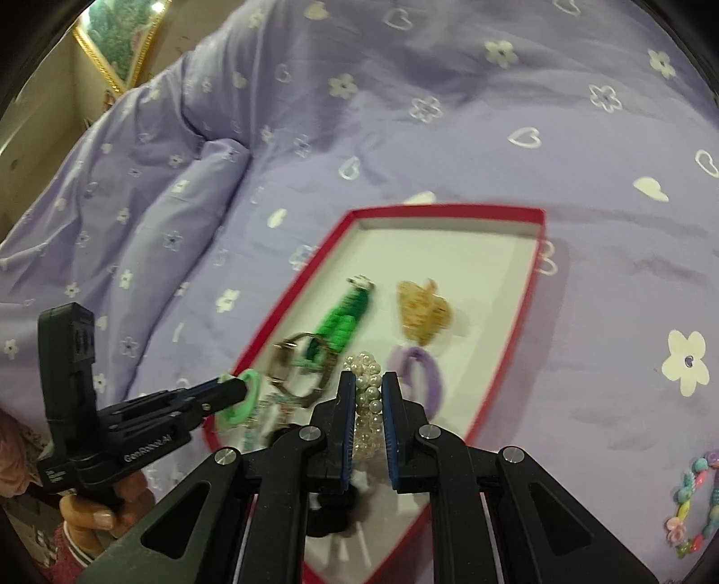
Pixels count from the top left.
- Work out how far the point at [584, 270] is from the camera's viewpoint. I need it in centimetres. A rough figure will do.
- The camera is 15 cm from the point at [584, 270].
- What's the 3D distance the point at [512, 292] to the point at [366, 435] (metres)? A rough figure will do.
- It comes to 0.13 m.
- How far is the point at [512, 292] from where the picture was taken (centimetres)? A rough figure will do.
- Depth: 17 cm.
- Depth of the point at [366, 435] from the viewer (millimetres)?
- Close to 116 mm.
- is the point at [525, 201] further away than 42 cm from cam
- no
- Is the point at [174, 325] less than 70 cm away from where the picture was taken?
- yes
